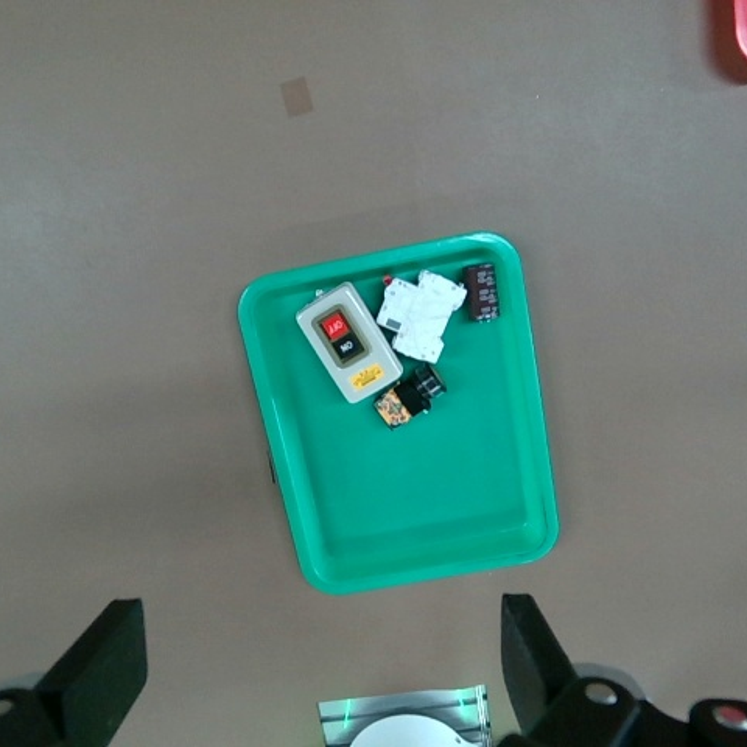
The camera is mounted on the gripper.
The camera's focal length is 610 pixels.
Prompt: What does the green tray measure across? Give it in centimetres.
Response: 26.3 centimeters

